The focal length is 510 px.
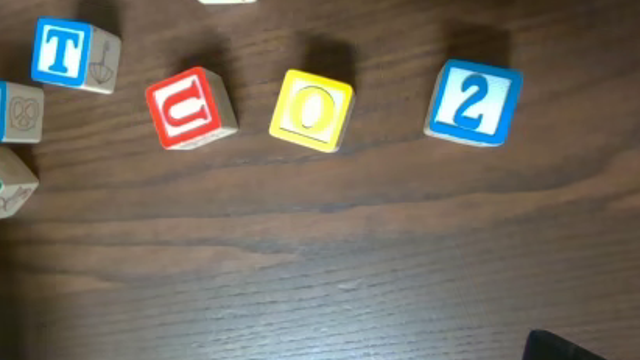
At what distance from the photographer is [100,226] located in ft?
0.870

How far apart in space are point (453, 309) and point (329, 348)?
0.208ft

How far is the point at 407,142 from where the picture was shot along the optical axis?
0.247m

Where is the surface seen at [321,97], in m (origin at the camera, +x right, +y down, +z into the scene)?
(0.000, -0.035, 0.220)

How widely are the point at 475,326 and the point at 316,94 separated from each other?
0.132 meters

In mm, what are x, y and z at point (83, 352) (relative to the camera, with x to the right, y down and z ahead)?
(-136, 99, 270)

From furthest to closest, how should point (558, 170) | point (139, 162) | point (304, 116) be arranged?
point (139, 162) → point (558, 170) → point (304, 116)

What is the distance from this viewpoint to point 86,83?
0.233m

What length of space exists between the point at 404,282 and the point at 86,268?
17.2 cm

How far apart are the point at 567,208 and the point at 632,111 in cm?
4.8

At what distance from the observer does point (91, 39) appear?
0.230 metres

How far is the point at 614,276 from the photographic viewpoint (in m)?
0.240

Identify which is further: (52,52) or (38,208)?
(38,208)

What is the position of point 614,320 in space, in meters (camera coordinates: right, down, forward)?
(0.130, 0.063, 0.241)

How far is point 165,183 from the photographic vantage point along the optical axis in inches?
10.24

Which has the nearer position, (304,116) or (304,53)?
(304,116)

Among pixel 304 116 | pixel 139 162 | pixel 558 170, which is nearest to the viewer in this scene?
pixel 304 116

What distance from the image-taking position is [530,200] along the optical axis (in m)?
0.243

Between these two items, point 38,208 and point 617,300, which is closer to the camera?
point 617,300

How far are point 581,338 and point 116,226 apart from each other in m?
0.235

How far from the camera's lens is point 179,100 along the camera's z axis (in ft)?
0.742

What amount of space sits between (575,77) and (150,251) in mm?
219

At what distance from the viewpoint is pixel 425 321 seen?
24.9cm
